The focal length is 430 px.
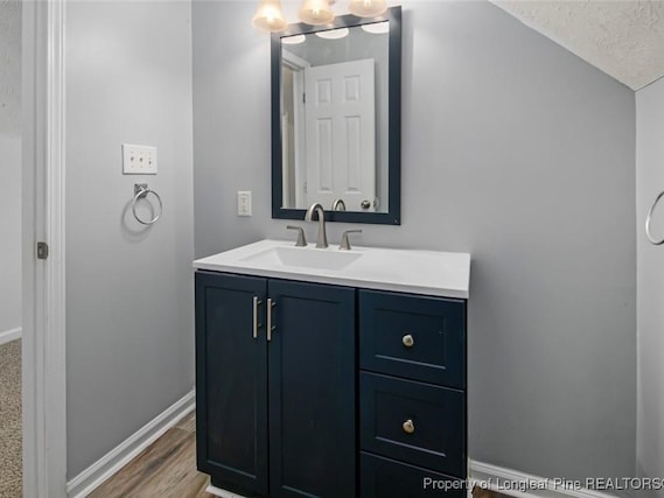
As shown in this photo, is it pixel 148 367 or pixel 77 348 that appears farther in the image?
pixel 148 367

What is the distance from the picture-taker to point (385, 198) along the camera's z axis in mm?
1757

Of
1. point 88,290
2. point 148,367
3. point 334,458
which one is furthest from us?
point 148,367

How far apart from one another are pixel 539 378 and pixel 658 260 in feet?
1.92

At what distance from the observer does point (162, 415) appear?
203 centimetres

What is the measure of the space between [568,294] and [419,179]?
69cm

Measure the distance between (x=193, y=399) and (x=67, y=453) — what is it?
0.73 m

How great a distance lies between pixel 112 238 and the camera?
1.72 metres

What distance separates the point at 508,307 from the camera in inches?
63.3

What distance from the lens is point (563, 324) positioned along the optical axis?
1.53m

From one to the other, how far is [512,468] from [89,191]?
1.92m

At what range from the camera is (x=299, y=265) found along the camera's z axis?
1767mm

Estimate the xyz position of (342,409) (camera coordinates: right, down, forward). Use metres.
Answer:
(0.03, 0.50, 1.33)

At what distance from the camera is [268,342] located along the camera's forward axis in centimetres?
143

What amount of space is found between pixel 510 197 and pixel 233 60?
1.38 meters

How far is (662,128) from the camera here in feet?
3.96

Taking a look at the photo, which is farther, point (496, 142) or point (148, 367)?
point (148, 367)

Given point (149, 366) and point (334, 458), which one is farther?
point (149, 366)

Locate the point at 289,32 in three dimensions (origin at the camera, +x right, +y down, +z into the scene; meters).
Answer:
(-0.18, -0.94, 1.86)

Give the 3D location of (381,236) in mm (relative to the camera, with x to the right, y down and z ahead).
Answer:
(207, -54, 1795)

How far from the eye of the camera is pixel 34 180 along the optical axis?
4.69ft

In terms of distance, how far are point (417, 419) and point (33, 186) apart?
1441 millimetres

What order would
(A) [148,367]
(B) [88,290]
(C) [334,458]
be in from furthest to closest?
(A) [148,367]
(B) [88,290]
(C) [334,458]
